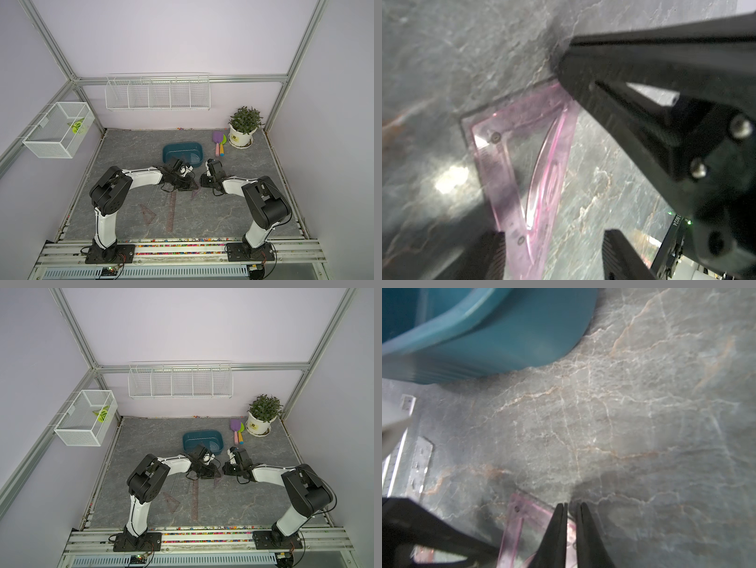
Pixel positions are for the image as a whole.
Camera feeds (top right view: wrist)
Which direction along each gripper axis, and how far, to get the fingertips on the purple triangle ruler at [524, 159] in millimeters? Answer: 11 mm to the left, then 26 mm up, then 19 mm forward
